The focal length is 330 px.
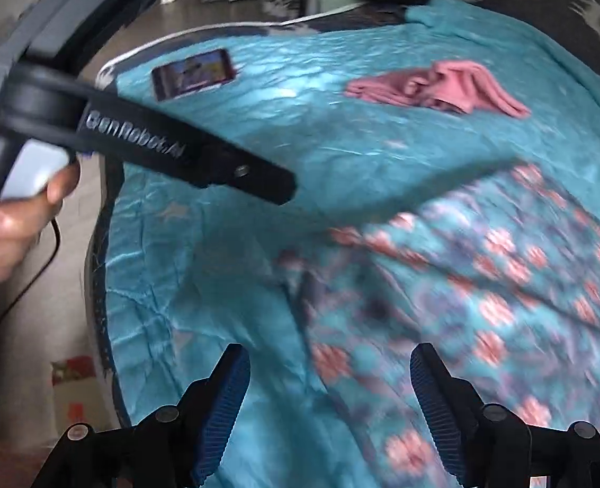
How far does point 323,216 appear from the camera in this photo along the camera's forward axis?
0.678ft

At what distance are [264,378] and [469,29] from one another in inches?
41.82

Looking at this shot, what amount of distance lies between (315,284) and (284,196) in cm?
4.6

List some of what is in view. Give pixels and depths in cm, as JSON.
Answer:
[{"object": "floral garment", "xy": [513, 307], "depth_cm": 14.1}]

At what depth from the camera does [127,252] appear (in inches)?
7.95

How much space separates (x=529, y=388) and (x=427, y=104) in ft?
1.133

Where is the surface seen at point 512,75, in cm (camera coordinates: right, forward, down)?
(50.4, 60.2, -42.8)

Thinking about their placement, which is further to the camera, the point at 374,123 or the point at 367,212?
the point at 374,123

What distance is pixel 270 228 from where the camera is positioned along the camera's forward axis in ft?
0.664

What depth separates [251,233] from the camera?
0.660 feet

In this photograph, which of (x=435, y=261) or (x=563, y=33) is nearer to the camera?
(x=435, y=261)

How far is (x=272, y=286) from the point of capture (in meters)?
0.167

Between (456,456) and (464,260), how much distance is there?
0.404 feet

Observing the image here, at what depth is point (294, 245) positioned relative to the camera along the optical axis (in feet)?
0.617

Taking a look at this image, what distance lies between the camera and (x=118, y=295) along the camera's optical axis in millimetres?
174

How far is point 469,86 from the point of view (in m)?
0.315

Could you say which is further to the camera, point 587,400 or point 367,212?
point 367,212

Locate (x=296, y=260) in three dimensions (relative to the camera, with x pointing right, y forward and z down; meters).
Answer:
(-0.002, 0.165, 0.008)
